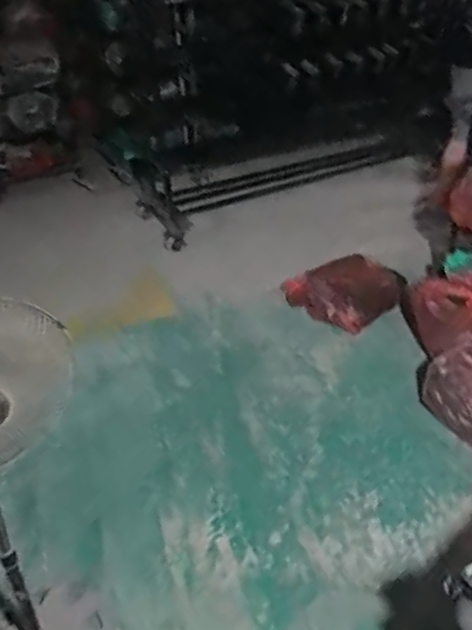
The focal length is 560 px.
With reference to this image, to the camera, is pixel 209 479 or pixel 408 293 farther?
pixel 408 293

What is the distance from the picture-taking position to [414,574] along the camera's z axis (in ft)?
4.824

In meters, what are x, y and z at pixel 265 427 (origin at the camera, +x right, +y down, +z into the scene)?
(0.083, 0.331, 1.779)

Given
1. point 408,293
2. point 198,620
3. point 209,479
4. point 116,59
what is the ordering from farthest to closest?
point 116,59 → point 408,293 → point 209,479 → point 198,620

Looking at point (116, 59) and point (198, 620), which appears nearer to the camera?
point (198, 620)

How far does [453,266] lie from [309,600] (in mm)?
1216

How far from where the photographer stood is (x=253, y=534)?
1.535 metres

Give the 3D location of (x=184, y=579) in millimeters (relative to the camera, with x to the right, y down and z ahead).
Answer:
(-129, 624, 1444)

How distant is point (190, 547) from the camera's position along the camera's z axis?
1508 millimetres

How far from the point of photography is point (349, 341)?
206.2 cm

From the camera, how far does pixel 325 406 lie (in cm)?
187.2

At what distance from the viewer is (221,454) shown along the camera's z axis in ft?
5.616

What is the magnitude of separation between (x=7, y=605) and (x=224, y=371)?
89.9cm

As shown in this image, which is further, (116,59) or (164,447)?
(116,59)

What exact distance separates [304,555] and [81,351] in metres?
0.908

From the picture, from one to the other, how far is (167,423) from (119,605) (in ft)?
1.710

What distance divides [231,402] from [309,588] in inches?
22.85

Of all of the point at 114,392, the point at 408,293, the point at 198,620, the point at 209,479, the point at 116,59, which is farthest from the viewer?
the point at 116,59

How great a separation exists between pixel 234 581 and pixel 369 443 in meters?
0.585

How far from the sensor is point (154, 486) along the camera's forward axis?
1643 mm

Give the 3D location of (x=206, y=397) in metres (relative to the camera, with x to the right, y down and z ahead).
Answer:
(-0.098, 0.256, 1.860)

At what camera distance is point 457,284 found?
78.67 inches

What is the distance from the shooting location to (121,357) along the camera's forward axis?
1.898 metres
